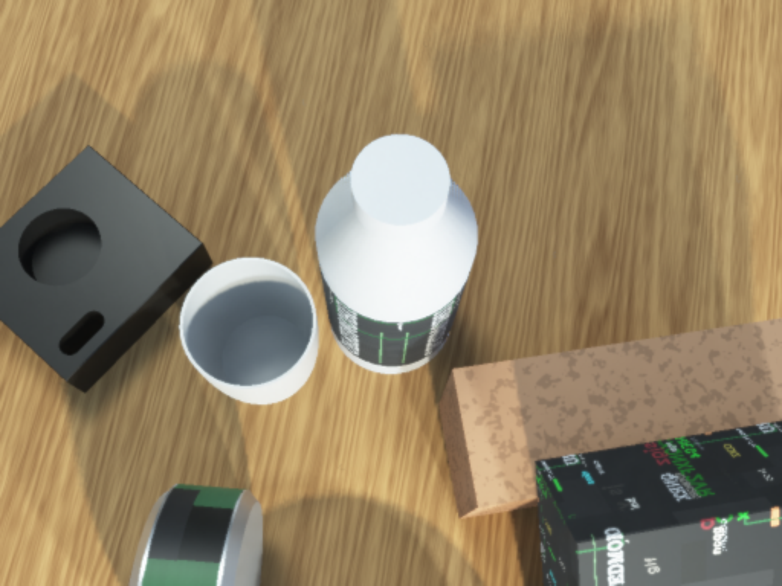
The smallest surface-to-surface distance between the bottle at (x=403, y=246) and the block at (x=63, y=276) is 57 mm.
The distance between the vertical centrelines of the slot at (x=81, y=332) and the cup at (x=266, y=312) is 75 mm.
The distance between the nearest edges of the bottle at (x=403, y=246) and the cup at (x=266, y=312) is 6 mm.
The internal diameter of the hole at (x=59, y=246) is 36 mm.
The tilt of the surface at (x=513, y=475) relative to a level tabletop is 0°.
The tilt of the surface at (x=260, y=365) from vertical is 90°.
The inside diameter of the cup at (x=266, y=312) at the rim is 50 mm.
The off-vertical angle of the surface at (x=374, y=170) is 90°.
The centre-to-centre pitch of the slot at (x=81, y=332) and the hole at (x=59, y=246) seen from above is 41 mm.
